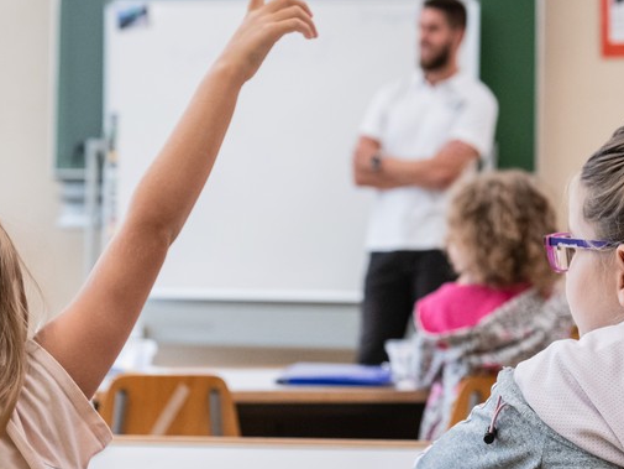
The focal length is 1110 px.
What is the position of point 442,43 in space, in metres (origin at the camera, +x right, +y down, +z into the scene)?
(0.49, -0.71, 4.19)

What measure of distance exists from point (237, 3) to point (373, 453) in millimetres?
3209

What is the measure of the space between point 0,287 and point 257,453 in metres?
0.56

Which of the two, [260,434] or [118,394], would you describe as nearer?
[118,394]

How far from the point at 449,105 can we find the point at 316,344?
1117 mm

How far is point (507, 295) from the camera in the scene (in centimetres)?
233

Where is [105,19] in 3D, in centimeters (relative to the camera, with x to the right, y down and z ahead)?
(-85, -88, 462)

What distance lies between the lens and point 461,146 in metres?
3.97

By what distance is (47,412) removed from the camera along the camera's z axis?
1189mm

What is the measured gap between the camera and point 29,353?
3.97 feet

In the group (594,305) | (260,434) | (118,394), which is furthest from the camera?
(260,434)

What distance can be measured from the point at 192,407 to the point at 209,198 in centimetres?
244

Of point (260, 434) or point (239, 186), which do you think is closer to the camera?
point (260, 434)

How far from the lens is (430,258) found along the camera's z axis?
12.7ft

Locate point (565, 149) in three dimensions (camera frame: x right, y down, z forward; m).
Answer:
(1.05, -0.35, 4.59)

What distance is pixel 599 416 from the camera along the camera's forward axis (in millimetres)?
1066

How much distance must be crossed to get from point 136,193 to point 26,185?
12.2 feet

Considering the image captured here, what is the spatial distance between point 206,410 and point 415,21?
2.58 meters

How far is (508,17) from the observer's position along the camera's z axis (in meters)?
4.40

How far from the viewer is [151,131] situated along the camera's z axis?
4604 millimetres

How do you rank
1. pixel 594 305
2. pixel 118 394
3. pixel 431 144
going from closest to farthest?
pixel 594 305 → pixel 118 394 → pixel 431 144

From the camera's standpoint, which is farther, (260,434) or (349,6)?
(349,6)

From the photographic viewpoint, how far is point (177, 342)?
15.0 feet
